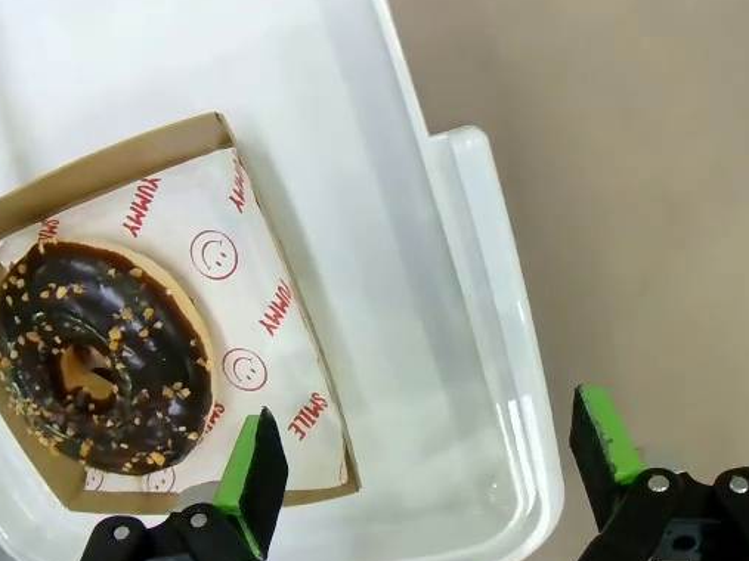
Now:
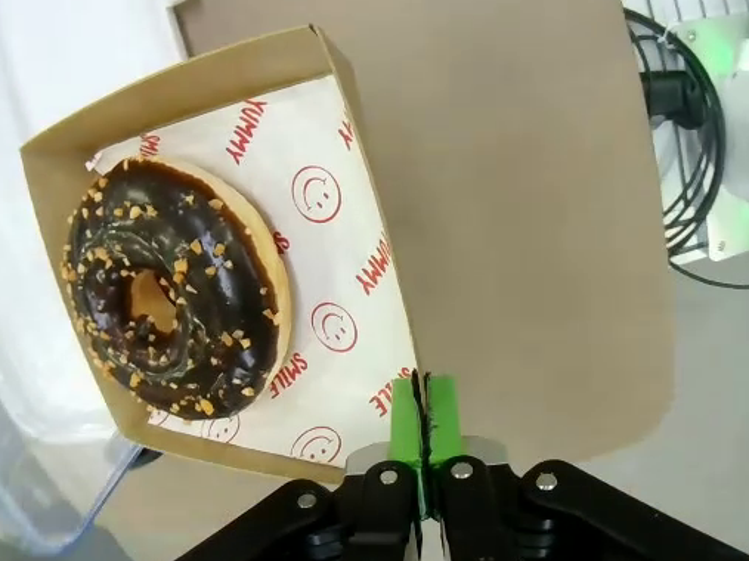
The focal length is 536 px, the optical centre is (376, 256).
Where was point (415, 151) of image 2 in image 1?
[736, 143]
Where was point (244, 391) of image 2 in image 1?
moved
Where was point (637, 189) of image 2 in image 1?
out of view
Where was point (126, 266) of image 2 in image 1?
moved
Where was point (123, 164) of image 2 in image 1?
moved
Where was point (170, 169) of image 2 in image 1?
moved
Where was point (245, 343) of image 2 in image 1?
moved
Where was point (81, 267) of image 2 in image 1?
moved
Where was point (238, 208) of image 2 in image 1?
moved
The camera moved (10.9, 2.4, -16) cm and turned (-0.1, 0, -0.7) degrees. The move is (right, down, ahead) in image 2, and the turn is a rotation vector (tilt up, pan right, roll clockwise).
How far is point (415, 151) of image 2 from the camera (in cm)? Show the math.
Match in image 1: (736, 143)
Lens distortion: too large to triangulate
Depth by eye ≈ 32.3 cm
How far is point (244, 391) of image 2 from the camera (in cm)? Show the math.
Match in image 1: it moved, so can't triangulate
Depth by eye ≈ 15.7 cm
